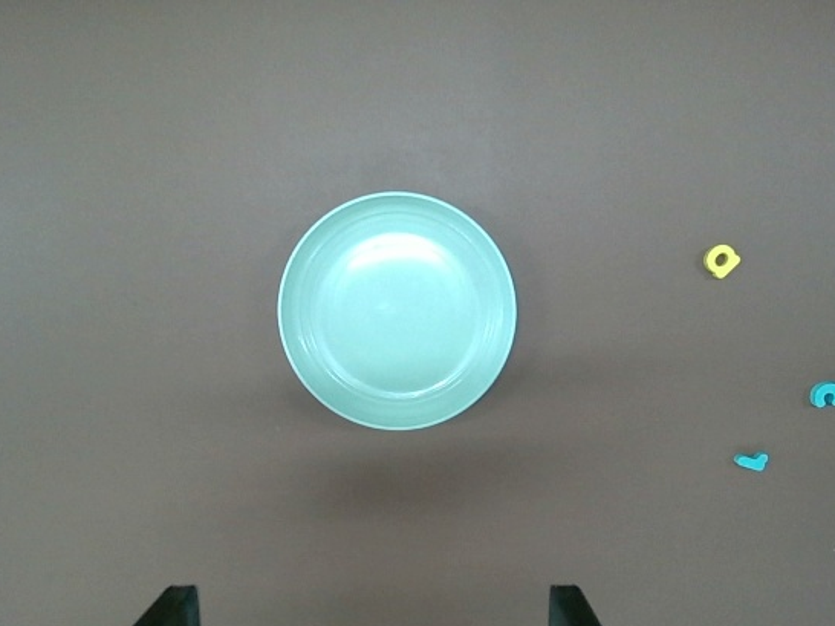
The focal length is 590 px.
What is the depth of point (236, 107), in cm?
48.8
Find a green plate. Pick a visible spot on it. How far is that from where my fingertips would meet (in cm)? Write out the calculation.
Where the fingertips would meet: at (375, 598), depth ≈ 16.4 cm
Green plate: at (399, 305), depth ≈ 51.1 cm
Ahead = object depth - fingertip depth = 51.1 - 16.4 = 34.7 cm
Right of the fingertips ≈ -0.1 cm
Down from the fingertips ≈ -12.1 cm
Straight-line distance = sqrt(ahead^2 + right^2 + down^2) = sqrt(34.7^2 + (-0.1)^2 + (-12.1)^2) = 36.7 cm
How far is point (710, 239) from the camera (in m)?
0.502
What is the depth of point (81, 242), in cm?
50.9
